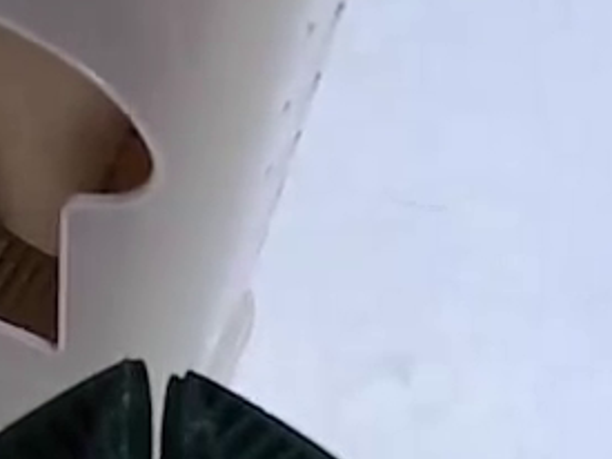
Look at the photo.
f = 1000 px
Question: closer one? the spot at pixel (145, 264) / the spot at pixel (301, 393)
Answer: The nearer one is the spot at pixel (145, 264).

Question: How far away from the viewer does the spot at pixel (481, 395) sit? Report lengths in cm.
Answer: Roughly 25.6 centimeters.

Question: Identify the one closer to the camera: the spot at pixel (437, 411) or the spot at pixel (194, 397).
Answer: It looks like the spot at pixel (194, 397) is nearer.

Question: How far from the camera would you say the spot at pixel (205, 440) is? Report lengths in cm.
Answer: Estimated at 12.2 centimeters.

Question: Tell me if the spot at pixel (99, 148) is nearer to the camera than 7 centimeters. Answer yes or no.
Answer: No.

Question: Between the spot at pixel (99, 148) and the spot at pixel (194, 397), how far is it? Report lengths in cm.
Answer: It's about 3.8 centimeters.

